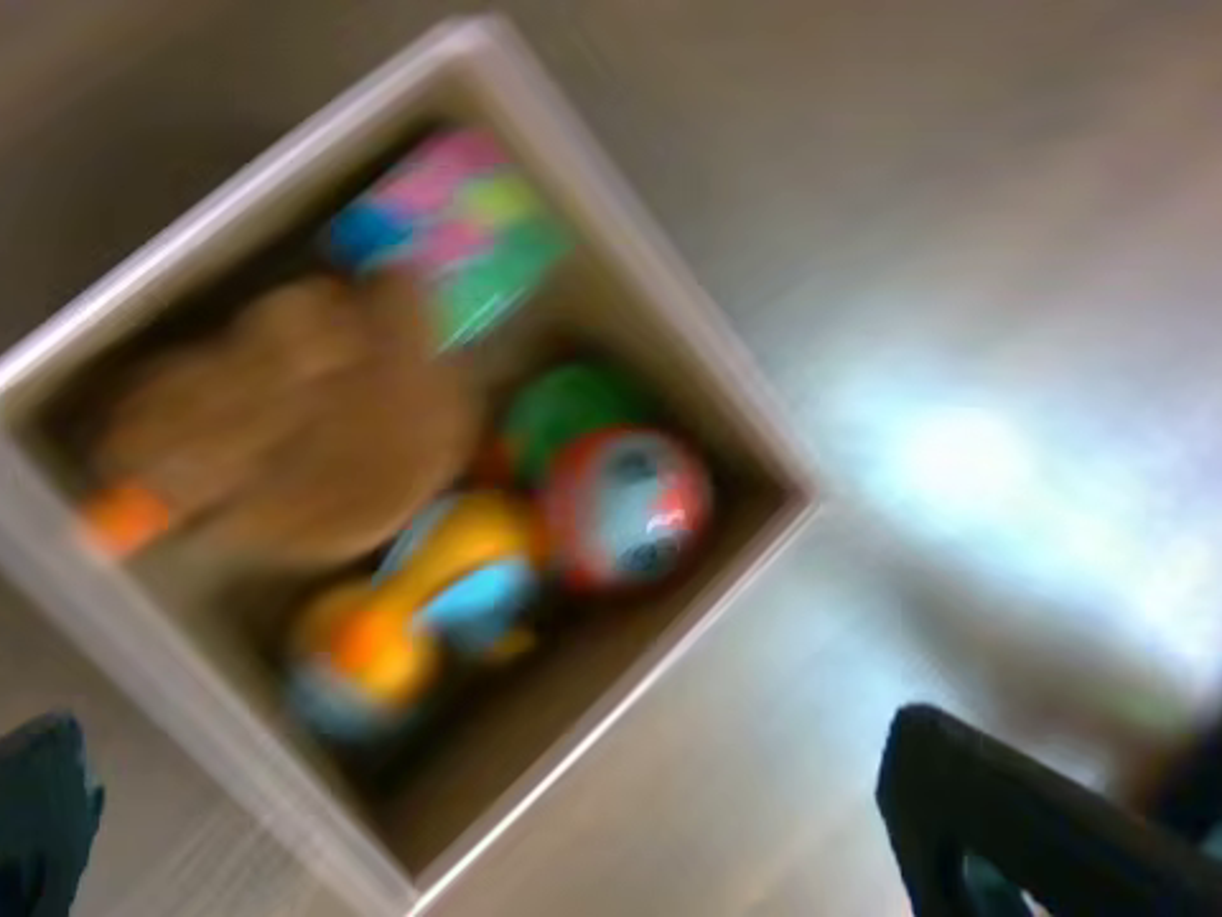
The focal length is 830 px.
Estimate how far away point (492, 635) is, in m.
0.297
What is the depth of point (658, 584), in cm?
28.2
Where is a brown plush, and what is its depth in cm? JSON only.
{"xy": [294, 429], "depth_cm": 24.6}
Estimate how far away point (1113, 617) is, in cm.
42.8
